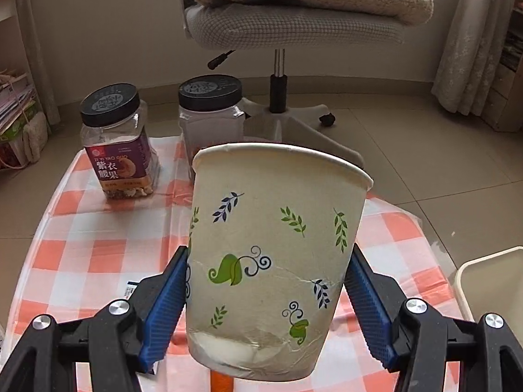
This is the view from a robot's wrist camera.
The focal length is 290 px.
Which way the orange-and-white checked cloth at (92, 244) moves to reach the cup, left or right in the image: right.
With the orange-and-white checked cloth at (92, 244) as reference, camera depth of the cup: closer.
